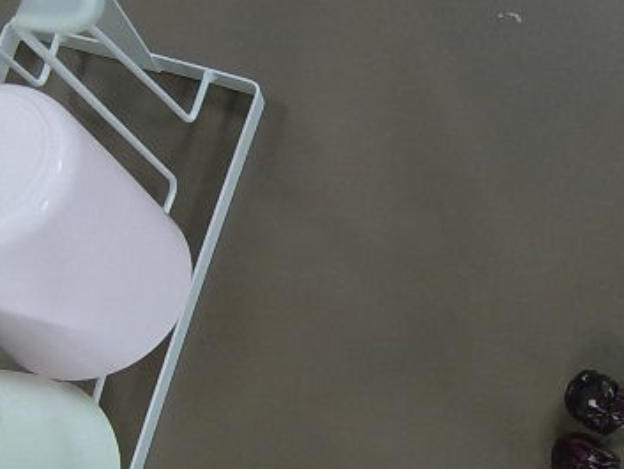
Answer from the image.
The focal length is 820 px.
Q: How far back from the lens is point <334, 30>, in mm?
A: Looks like 412 millimeters.
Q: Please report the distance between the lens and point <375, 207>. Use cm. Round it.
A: Maybe 38 centimeters.
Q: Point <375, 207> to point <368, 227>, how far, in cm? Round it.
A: roughly 1 centimeter
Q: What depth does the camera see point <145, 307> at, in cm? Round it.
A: Roughly 28 centimeters from the viewpoint.
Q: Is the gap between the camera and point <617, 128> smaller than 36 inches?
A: Yes.
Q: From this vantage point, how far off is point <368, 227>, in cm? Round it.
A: The camera is 38 centimeters from point <368, 227>.
